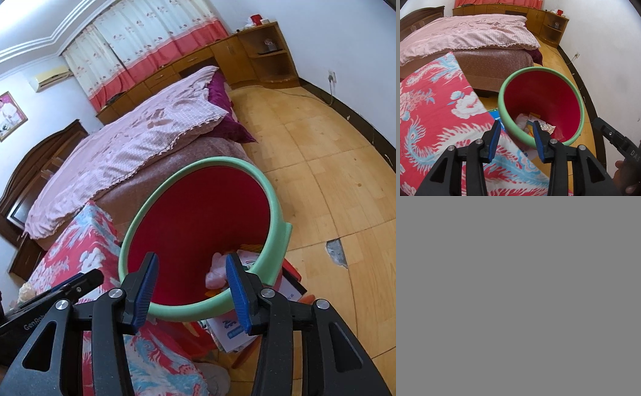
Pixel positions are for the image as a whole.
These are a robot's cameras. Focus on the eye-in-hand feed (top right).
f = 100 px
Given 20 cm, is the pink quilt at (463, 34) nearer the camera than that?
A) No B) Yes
A)
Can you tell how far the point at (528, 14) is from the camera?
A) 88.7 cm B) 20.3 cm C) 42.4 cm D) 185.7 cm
D)
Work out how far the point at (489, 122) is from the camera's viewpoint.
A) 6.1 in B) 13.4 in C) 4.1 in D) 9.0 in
A)
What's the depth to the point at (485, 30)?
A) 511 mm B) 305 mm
A)
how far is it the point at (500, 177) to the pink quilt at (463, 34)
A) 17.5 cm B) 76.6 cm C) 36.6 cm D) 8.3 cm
B)
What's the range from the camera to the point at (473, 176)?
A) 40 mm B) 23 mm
A)
